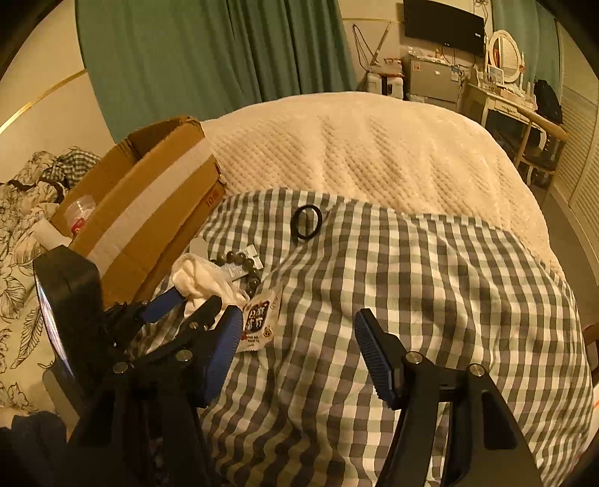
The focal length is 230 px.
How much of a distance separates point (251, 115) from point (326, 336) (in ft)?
1.434

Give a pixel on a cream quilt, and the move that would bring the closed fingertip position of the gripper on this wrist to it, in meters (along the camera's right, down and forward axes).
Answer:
(355,143), offset (0.088, -0.206, 0.199)

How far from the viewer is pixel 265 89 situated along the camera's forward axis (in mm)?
1813

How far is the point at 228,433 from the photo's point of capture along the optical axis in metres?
0.131

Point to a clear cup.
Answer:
(80,210)

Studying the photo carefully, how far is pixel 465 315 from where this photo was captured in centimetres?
12.8

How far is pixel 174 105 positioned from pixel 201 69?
393mm

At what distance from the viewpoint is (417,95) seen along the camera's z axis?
1217mm

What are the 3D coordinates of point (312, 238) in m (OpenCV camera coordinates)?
(0.014, -0.014, 0.246)

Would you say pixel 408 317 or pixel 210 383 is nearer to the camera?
pixel 210 383

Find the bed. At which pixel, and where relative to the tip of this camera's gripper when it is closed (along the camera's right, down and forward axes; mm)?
(375,150), offset (116, -192, 191)

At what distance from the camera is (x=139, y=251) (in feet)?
0.711

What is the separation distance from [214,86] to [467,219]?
1826mm

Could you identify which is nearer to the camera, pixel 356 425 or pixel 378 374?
pixel 378 374

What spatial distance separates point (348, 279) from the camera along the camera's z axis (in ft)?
0.584

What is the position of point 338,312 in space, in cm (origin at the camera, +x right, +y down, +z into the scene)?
(2.9, 4.5, 16.5)

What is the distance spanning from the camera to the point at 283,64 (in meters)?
1.599

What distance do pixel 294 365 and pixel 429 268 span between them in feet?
0.416

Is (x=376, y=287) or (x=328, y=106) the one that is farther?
(x=328, y=106)

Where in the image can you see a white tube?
(48, 236)

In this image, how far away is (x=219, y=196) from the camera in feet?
1.112
